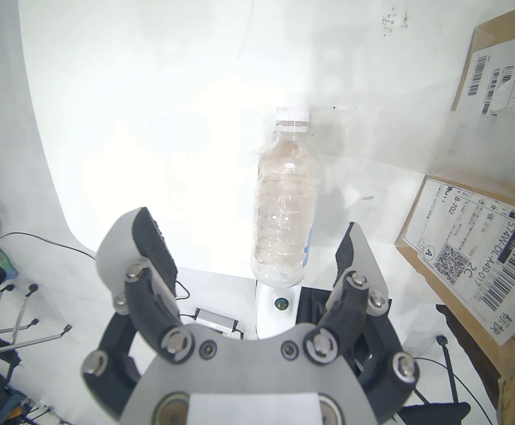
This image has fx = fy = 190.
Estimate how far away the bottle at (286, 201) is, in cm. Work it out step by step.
Real size: about 16.9 cm
Edges: (278, 287), (295, 107)
Apparent size = sqrt((295 - 278)^2 + (287 - 107)^2) = 181 px
Depth = focal length * real size / apparent size = 190 * 16.9 / 181 = 17.7 cm
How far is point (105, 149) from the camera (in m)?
0.24
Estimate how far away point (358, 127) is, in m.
0.19
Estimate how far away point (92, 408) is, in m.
1.97
